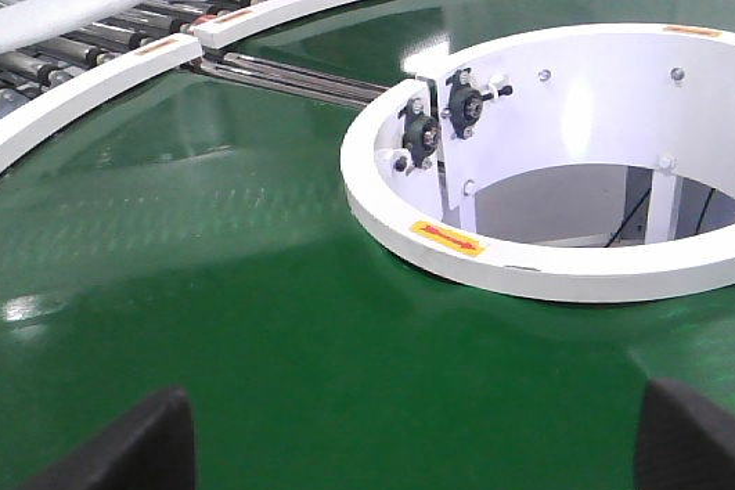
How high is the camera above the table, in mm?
About 405 mm.
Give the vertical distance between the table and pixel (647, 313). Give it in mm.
About 0 mm.
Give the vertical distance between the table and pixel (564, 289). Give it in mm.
About 20 mm.
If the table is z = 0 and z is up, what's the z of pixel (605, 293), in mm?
About 17 mm.
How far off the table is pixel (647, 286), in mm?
About 23 mm.
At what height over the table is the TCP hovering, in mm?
About 311 mm.
